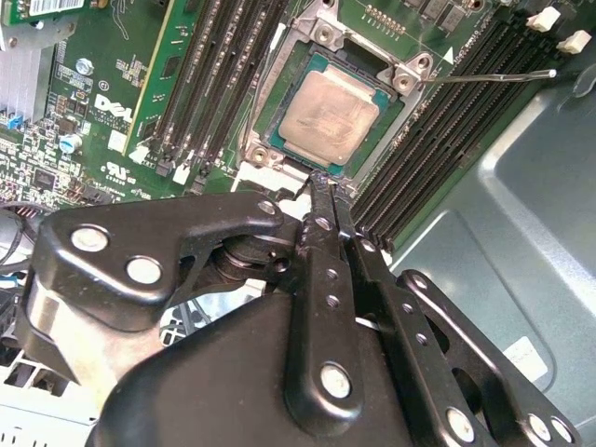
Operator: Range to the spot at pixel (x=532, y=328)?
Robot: Roughly 14.9 centimetres.
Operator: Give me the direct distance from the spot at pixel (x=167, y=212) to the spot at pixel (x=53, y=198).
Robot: They're about 18.8 centimetres apart.
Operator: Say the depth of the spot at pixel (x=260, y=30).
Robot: That's 17.4 centimetres.
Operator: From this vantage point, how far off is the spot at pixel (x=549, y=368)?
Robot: 13.6 centimetres, roughly.
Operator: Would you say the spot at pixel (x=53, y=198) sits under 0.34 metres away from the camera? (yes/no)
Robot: yes
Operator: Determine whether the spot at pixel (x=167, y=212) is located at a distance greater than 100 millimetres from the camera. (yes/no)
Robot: no
